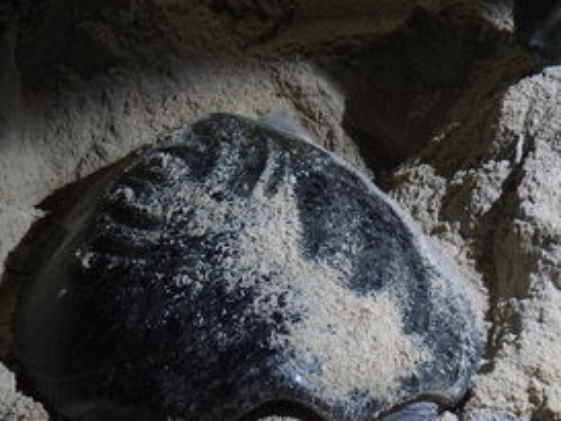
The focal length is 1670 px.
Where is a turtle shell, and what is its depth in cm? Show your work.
Position in the image: (241, 290)
Endpoints: (27, 290), (467, 298)
Apparent size = √((467 − 27)² + (298 − 290)²) = 440 px
Actual size ≈ 77.0 cm
Depth = focal length × actual size ÷ apparent size = 1670 × 77.0 ÷ 440 = 292.2 cm
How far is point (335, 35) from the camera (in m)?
3.650
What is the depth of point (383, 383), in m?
2.823
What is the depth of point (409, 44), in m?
3.605
